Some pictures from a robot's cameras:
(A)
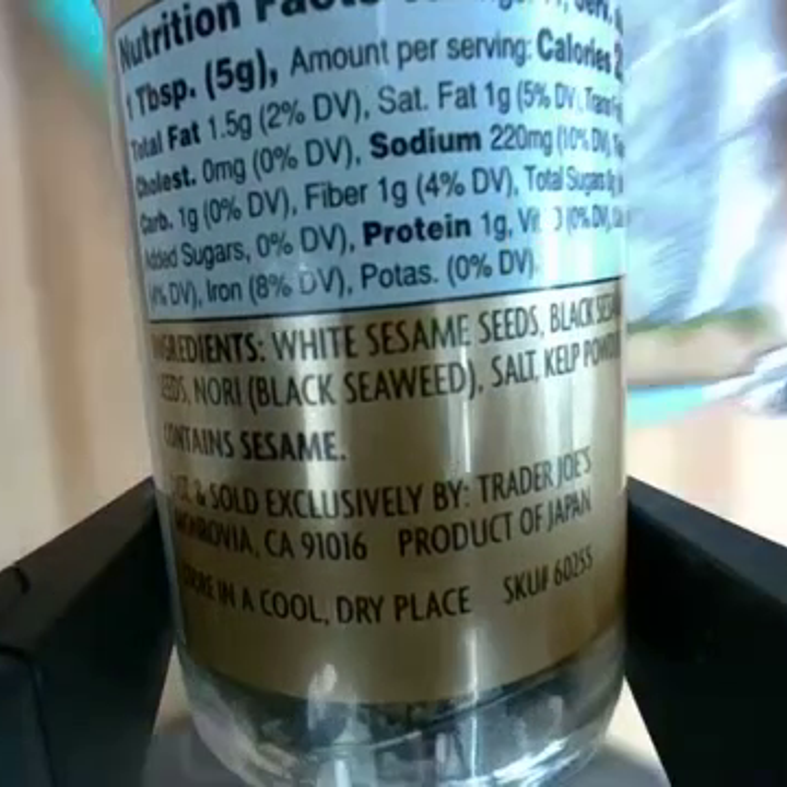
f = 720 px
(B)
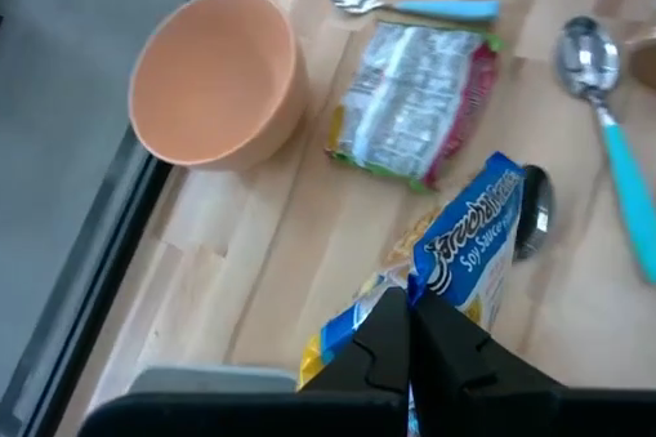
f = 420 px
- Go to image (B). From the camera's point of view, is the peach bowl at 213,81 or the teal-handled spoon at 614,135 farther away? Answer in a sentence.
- The peach bowl is the farther one.
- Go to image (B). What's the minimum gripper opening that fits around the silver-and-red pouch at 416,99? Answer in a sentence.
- I'd say 0.098 meters.
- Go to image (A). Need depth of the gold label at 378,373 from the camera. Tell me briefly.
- 0.066 meters from the camera.
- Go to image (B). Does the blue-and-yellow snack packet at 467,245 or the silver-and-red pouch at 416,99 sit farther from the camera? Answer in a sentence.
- It would be the silver-and-red pouch.
